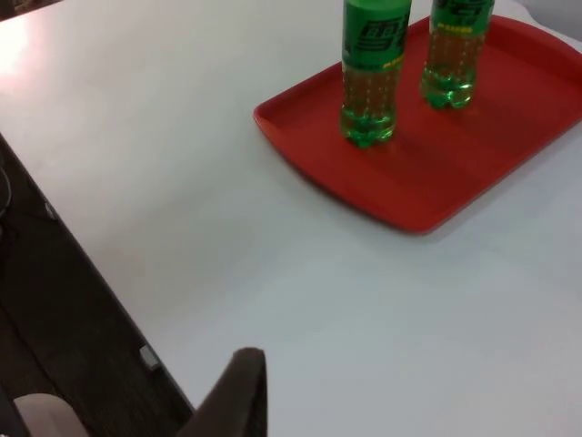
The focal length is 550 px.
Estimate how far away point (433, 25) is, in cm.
58.7
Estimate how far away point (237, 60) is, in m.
0.74
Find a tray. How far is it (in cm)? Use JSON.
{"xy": [436, 173], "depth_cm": 57.0}
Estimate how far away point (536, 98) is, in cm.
64.8
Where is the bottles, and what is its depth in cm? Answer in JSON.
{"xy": [370, 81], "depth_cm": 54.5}
